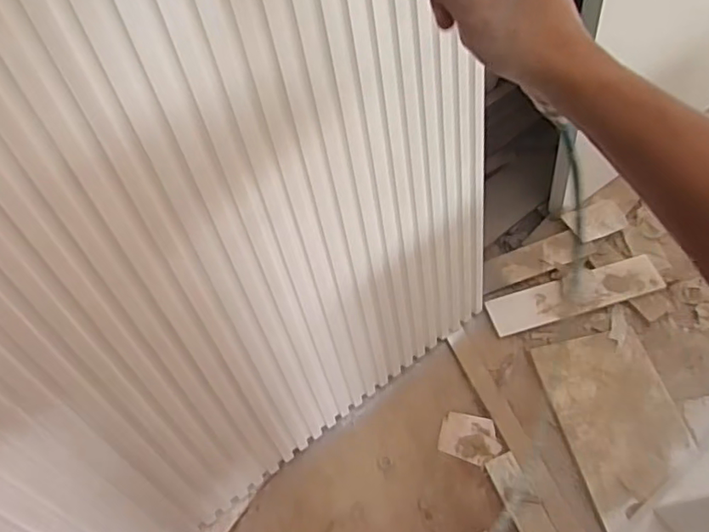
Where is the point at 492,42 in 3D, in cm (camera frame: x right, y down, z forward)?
(8.1, -13.1, 31.7)

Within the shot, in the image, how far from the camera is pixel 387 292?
1.31 metres

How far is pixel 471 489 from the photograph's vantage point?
1.42 metres

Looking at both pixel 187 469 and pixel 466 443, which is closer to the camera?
pixel 187 469

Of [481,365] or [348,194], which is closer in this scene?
[348,194]

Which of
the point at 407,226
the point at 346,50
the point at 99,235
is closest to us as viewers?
the point at 99,235

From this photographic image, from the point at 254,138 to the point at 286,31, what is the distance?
0.544 ft

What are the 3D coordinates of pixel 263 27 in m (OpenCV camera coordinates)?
(-0.130, -0.342, 0.777)

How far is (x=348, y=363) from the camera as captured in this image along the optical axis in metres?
1.36

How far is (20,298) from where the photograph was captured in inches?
29.12

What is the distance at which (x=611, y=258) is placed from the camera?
5.765 ft

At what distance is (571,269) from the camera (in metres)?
1.72

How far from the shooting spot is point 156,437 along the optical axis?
1.09 metres

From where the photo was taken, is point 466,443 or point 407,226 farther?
point 466,443

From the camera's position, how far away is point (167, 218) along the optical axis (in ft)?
2.70

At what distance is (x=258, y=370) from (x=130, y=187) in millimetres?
534

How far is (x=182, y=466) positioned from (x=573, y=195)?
4.580ft

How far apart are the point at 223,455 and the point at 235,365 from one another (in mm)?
303

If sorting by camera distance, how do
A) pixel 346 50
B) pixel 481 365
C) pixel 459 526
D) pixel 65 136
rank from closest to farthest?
1. pixel 65 136
2. pixel 346 50
3. pixel 459 526
4. pixel 481 365

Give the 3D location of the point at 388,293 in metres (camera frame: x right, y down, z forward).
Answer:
(0.084, 0.067, 1.318)

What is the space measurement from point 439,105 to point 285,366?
650 mm

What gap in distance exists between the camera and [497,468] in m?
1.44

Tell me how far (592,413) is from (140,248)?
1284mm
